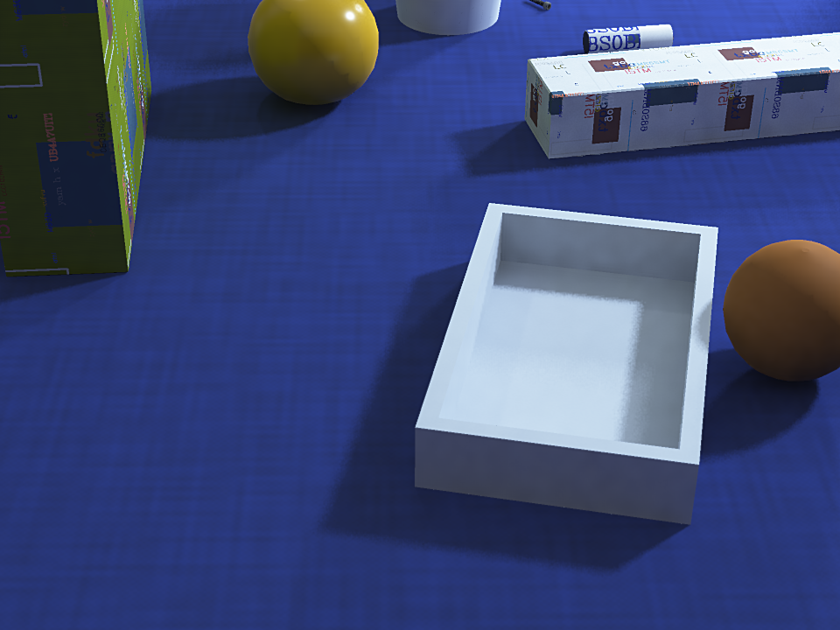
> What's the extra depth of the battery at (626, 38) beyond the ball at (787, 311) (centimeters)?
28.9 cm
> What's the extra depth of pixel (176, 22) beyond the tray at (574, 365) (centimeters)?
29.1 cm
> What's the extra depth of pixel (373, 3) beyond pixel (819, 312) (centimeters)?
35.8 cm
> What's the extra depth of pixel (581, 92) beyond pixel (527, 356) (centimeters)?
13.1 cm
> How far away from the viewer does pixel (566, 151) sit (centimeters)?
78.3 cm
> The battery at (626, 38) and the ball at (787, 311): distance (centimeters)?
32.9 cm
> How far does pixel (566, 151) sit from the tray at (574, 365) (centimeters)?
18.4 cm
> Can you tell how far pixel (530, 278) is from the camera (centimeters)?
68.6 cm
